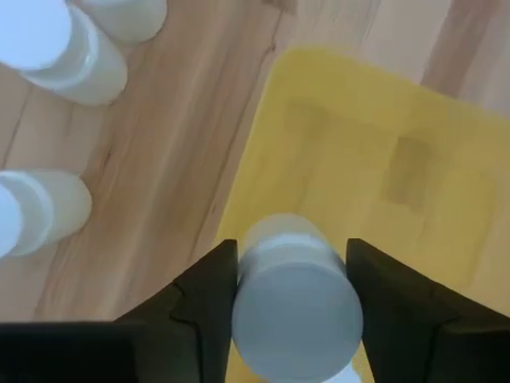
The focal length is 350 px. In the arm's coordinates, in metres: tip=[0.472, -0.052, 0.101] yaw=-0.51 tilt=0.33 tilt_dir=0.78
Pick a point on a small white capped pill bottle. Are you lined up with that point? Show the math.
Small white capped pill bottle: pixel (296, 298)
Going straight down, the gripper lands at: (293, 252)
Gap right in the image ≈ -0.004 m
Gap up in the image ≈ -0.007 m
Image right, in the arm's axes = (cos(yaw), sin(yaw)) = (cos(-0.51), sin(-0.51)) = (0.873, -0.488)
Image up, in the arm's axes = (-sin(yaw), cos(yaw)) = (0.488, 0.873)
Move = gap right × image right + gap up × image up = -0.004 × (0.873, -0.488) + (-0.007) × (0.488, 0.873) = (-0.007, -0.004) m
Goal = tip + move = (0.472, -0.052) + (-0.007, -0.004) = (0.465, -0.056) m
Distance to move = √((-0.007)² + (-0.004)²) = 0.008 m
Lined up (within 0.02 m)? 0.008 < 0.02, so yes
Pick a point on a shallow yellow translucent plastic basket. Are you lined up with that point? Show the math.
Shallow yellow translucent plastic basket: pixel (428, 182)
Going straight down, the gripper lands at: (293, 252)
Gap right in the image ≈ 0.112 m
Gap up in the image ≈ 0.021 m
Image right, in the arm's axes = (cos(yaw), sin(yaw)) = (cos(-0.51), sin(-0.51)) = (0.873, -0.488)
Image up, in the arm's axes = (-sin(yaw), cos(yaw)) = (0.488, 0.873)
Move = gap right × image right + gap up × image up = 0.112 × (0.873, -0.488) + 0.021 × (0.488, 0.873) = (0.108, -0.036) m
Goal = tip + move = (0.472, -0.052) + (0.108, -0.036) = (0.580, -0.088) m
Distance to move = √(0.108² + (-0.036)²) = 0.114 m
Lined up (within 0.02 m)? 0.114 ≥ 0.02, so no
